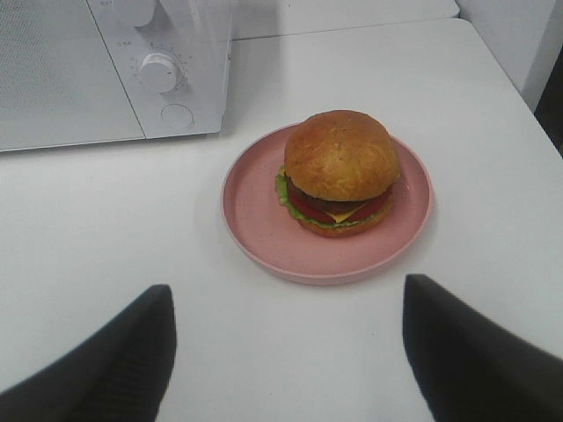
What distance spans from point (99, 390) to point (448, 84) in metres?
0.596

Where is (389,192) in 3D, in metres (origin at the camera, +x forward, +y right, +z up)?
(0.421, 0.103, 0.003)

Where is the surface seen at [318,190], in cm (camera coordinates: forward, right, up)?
(37.8, 3.2, 0.5)

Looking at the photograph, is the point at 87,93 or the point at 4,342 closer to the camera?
the point at 4,342

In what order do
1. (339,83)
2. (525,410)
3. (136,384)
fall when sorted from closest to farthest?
1. (525,410)
2. (136,384)
3. (339,83)

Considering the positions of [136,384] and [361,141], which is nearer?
[136,384]

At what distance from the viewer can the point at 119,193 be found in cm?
49.8

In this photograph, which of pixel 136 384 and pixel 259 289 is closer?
pixel 136 384

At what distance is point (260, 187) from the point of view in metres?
0.477

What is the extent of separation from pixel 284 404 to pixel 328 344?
0.191ft

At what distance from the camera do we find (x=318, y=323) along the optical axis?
37.4 cm

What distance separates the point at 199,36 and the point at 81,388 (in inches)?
16.60

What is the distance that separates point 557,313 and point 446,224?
0.116 m

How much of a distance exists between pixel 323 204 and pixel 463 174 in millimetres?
179

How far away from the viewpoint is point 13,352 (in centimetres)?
38.1

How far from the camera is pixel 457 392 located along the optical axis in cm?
9.0

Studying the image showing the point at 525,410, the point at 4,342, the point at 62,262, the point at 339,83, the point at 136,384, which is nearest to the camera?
the point at 525,410

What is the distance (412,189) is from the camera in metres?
0.451

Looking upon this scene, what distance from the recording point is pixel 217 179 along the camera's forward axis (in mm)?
501

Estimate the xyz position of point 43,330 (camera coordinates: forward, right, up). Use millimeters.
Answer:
(393, -211, -119)

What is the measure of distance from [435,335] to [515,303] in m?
0.323

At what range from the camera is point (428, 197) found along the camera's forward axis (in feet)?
1.398

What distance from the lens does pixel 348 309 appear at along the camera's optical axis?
38.0cm
